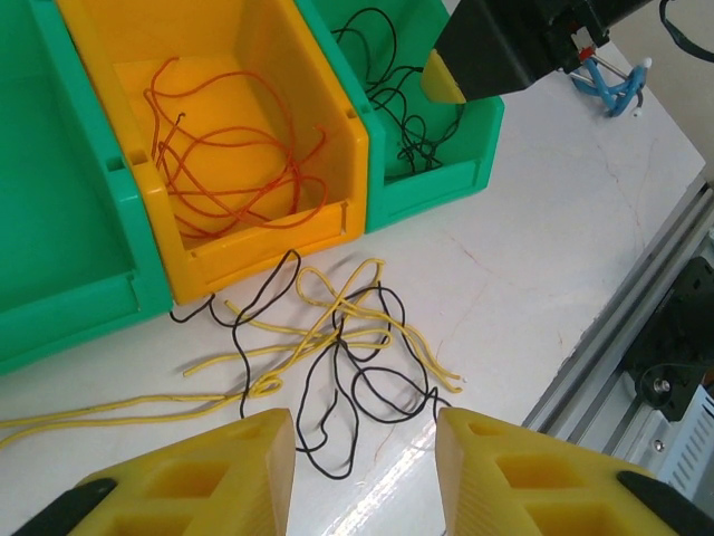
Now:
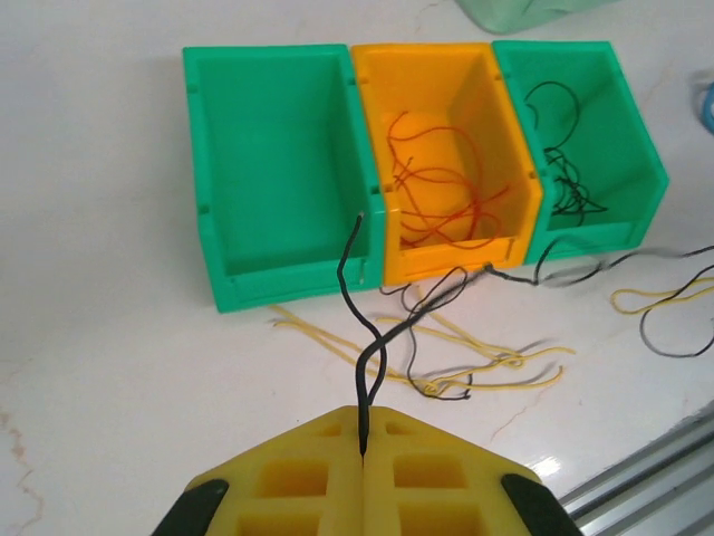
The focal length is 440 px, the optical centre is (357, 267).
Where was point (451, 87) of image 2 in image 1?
[227, 15]
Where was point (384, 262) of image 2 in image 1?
[165, 273]
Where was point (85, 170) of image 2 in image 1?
out of view
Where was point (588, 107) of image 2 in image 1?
[403, 33]
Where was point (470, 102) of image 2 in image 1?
[256, 32]
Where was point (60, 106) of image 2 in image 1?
out of view
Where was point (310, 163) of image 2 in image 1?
[31, 144]
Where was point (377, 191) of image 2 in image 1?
[120, 165]
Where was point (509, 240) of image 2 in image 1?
[341, 206]
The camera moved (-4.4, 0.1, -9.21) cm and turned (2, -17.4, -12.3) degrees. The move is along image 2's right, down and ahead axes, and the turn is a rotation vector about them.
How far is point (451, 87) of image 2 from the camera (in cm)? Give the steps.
Same point in image 1: (227, 15)
Lens distortion: small
Without the rotation = (227, 15) rotated by (-2, 17.4, 12.3) degrees = (416, 34)
Disparity in y = 34 − 87 = -53 px
Pixels from centre = 34 − 267 = -233 px
Depth = (focal length × move down − pixels from centre × move ahead) / disparity = (440 × 0.1 − (-233) × (-9.21)) / (-53) = (44 − 2145.93) / (-53) = -2101.93 / (-53) = 39.7 cm
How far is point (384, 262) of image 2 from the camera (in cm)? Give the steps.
Same point in image 1: (165, 273)
Lens distortion: small
Without the rotation = (165, 273) rotated by (-2, 17.4, 12.3) degrees = (310, 263)
Disparity in x = 310 − 384 = -74 px
Pixels from centre = 310 − 357 = -47 px
Depth = (focal length × move right − pixels from centre × move ahead) / disparity = (440 × (-4.4) − (-47) × (-9.21)) / (-74) = (-1936 − 432.87) / (-74) = -2368.87 / (-74) = 32.0 cm
